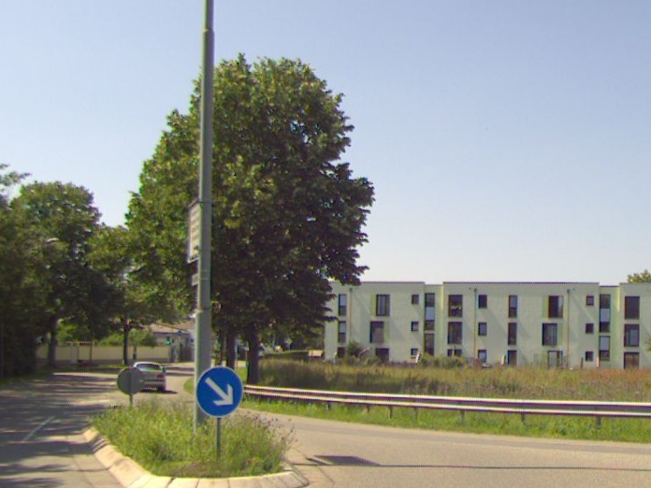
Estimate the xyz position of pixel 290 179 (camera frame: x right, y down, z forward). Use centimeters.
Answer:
(-127, -246, 3815)

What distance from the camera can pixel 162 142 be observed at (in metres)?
41.3

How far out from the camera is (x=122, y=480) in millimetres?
10577

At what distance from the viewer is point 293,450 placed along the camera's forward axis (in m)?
14.0

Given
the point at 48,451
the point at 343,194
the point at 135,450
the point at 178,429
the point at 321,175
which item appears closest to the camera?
the point at 135,450

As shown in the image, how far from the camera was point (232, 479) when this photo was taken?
1058 cm

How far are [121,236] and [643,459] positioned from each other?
1149 inches

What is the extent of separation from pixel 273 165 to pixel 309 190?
3.81m

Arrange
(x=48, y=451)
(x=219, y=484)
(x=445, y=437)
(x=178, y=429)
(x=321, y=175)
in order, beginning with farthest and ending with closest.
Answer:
(x=321, y=175)
(x=445, y=437)
(x=48, y=451)
(x=178, y=429)
(x=219, y=484)

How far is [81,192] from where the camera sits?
78.0 metres

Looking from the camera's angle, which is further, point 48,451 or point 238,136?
point 238,136

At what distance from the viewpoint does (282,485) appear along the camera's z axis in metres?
10.3

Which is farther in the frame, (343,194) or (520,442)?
(343,194)

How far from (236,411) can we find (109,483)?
5.27 meters

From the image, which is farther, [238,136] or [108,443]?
[238,136]

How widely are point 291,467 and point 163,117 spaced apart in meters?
32.2

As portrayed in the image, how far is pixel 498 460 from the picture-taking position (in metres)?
12.3

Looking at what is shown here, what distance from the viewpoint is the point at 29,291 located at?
61845 mm

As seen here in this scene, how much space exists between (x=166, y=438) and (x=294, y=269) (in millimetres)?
26861

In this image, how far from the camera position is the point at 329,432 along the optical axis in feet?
56.6

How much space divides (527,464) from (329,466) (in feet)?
8.48

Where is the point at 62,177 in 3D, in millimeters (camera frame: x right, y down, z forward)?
(-20401, -4855, 78571)

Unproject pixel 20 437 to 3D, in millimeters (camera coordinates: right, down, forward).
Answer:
(-5251, 3304, 16973)
